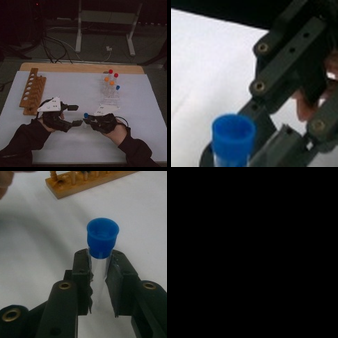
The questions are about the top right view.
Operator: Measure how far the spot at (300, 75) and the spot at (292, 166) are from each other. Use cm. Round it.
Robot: It's about 5 cm.
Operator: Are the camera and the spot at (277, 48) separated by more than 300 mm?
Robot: no
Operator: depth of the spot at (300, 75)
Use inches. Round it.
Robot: The depth is 7 in.
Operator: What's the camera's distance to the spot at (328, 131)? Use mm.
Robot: Roughly 148 mm from the viewpoint.
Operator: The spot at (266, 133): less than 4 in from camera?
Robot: no
